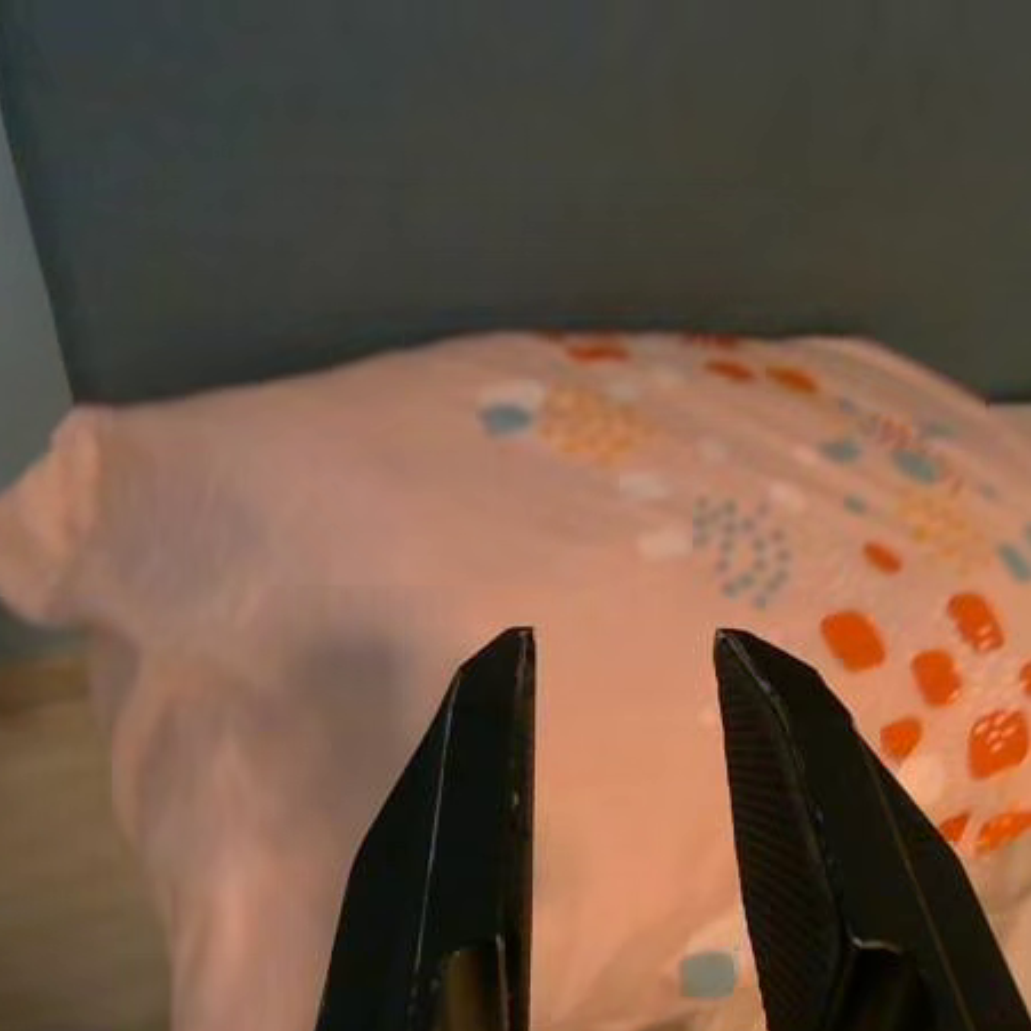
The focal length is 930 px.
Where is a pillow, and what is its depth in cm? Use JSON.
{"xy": [284, 558], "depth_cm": 40.8}
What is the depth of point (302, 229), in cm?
47.4
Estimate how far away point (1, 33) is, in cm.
36.9
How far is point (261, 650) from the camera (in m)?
0.38
